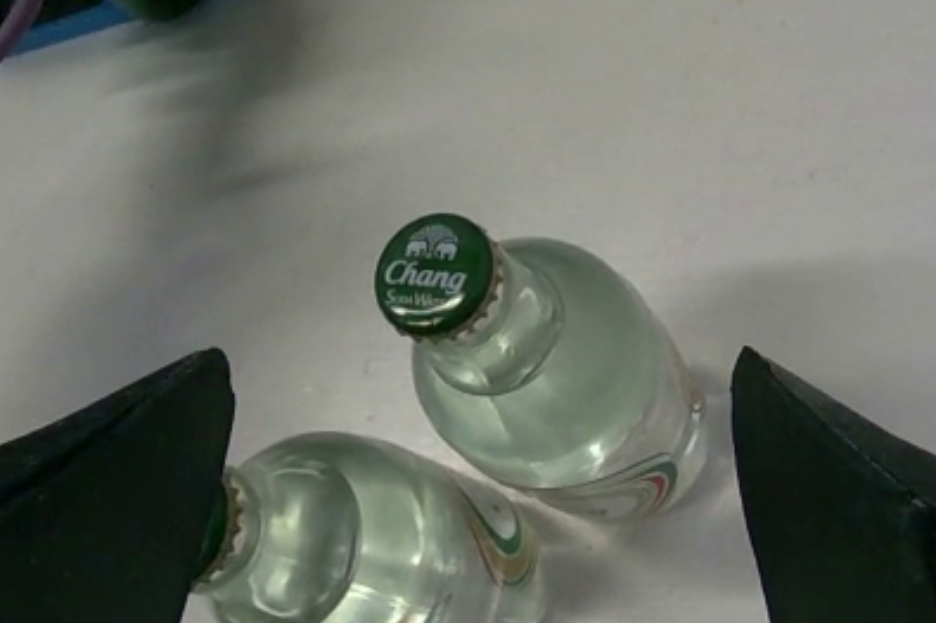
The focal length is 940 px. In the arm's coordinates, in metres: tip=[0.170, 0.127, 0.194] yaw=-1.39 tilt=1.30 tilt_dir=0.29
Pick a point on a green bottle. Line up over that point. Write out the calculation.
Green bottle: pixel (550, 377)
Going straight down, the gripper lands at: (705, 528)
Error right in the picture ≈ -0.010 m
Error up in the picture ≈ 0.019 m
Picture right, in the arm's axes = (cos(yaw), sin(yaw)) = (cos(-1.39), sin(-1.39)) = (0.180, -0.984)
Picture up, in the arm's axes = (-sin(yaw), cos(yaw)) = (0.984, 0.180)
Move = error right * picture right + error up * picture up = -0.010 * (0.180, -0.984) + 0.019 * (0.984, 0.180) = (0.017, 0.013) m
New position = tip + move = (0.170, 0.127) + (0.017, 0.013) = (0.187, 0.140) m
Length of the move = sqrt(0.017^2 + 0.013^2) = 0.021 m
Lined up before the move (within 0.02 m)? 0.021 >= 0.02, so no
